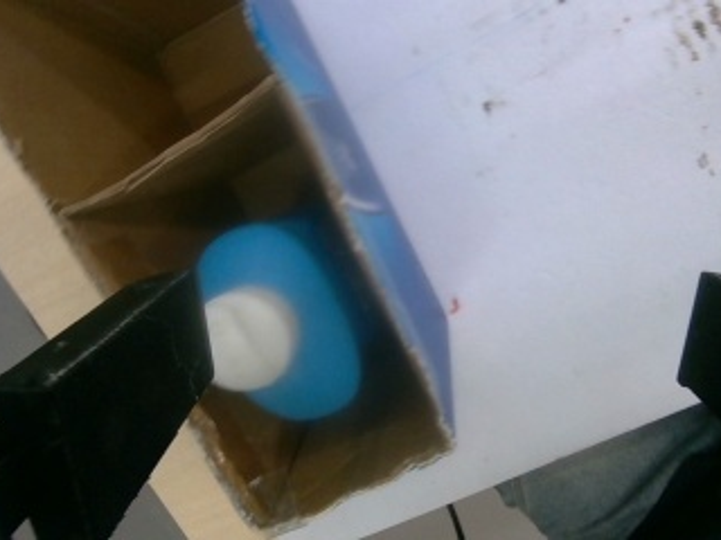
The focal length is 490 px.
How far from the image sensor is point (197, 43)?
12.86 inches

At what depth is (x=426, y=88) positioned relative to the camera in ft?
1.033

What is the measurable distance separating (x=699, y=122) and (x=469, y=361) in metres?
0.218

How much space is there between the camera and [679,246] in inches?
12.34

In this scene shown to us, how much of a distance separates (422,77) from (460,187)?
7.5 centimetres

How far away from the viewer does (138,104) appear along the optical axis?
11.17 inches

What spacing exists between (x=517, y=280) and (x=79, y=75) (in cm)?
27.8

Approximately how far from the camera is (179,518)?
43.3 cm

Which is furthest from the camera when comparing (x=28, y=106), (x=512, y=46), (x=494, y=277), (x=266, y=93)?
(x=494, y=277)

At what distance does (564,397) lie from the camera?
1.140ft

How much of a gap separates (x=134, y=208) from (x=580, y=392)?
1.017ft

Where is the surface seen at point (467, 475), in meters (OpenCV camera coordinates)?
(0.083, 0.159, 0.372)

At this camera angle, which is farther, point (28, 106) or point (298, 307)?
point (28, 106)

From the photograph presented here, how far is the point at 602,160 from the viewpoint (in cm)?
30.9

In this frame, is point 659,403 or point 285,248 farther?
point 659,403

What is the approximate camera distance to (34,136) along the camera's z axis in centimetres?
19.6

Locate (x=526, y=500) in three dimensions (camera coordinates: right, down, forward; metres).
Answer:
(0.166, 0.231, 0.477)

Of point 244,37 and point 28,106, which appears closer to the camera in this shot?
point 28,106

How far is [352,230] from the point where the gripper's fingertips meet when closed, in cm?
6.7

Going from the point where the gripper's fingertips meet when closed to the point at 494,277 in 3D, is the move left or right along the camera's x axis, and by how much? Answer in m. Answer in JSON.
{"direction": "right", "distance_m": 0.076}

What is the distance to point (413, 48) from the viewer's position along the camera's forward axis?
31.1 cm

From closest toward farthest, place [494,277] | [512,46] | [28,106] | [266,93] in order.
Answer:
[266,93]
[28,106]
[512,46]
[494,277]

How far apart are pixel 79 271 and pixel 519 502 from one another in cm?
45.6

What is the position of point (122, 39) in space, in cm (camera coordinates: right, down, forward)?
(-13.9, -13.5, 29.5)

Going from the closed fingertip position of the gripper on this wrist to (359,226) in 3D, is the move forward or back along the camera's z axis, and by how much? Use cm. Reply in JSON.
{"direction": "forward", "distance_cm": 6.7}

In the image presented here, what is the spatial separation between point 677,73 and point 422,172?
0.171 m

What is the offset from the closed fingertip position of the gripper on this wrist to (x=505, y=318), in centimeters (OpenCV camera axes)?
(8.6, 2.7, 22.8)
